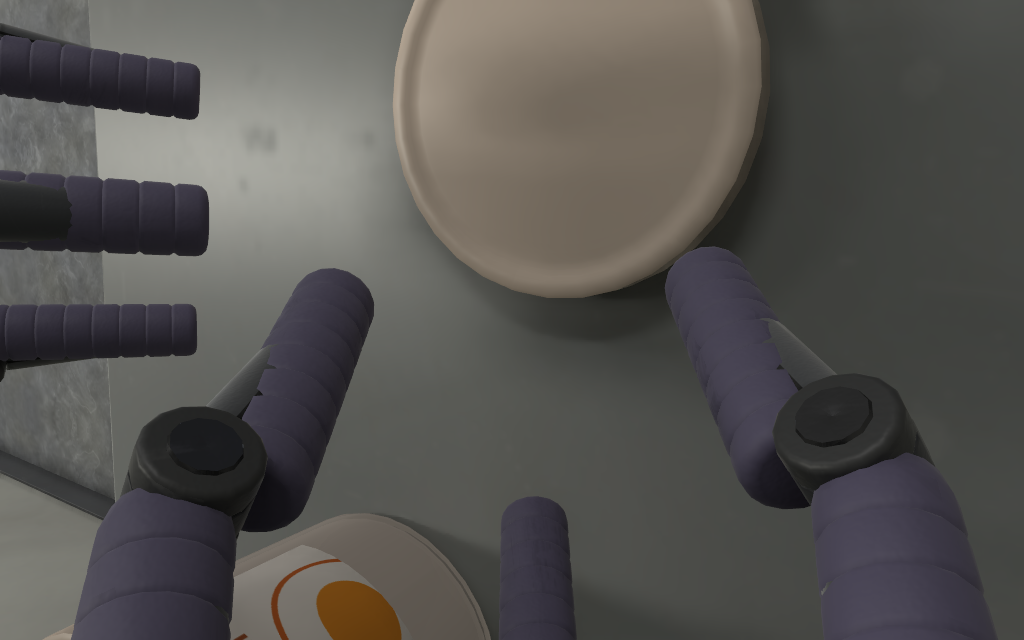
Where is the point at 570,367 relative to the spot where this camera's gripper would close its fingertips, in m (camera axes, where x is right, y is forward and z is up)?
(0.015, 0.091, 0.002)

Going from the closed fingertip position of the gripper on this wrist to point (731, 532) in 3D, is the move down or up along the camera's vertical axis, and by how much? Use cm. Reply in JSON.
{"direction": "down", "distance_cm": 4.2}

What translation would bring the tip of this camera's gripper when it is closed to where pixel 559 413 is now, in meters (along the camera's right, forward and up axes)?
(0.012, 0.095, -0.012)

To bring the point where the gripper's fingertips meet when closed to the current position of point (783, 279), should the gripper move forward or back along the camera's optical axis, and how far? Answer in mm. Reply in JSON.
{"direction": "forward", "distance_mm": 57}

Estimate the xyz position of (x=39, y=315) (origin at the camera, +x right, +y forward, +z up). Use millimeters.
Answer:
(-114, 180, 1)

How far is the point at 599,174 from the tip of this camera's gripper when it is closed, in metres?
0.088

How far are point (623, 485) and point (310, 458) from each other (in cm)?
14.0

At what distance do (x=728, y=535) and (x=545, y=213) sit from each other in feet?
0.333

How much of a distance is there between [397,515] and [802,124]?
181mm

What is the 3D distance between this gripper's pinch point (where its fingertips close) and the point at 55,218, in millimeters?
88

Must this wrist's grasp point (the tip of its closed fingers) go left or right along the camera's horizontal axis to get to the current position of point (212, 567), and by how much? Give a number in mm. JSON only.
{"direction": "left", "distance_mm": 32}

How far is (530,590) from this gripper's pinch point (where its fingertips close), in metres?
0.033

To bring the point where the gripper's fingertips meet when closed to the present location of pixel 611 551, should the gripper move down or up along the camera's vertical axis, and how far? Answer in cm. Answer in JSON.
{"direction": "down", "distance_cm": 5.3}

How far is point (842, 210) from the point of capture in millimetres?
177

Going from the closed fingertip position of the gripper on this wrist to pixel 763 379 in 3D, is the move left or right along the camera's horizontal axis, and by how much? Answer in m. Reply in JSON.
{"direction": "right", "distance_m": 0.029}

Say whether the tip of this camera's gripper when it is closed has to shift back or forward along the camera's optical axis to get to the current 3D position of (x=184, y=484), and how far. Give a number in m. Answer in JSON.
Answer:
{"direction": "back", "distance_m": 0.052}

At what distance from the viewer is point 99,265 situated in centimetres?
194.3

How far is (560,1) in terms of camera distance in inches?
7.64

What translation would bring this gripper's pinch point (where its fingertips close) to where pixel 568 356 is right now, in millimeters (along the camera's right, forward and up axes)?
(14, 90, 5)

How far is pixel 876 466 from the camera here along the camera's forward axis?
2.89 inches
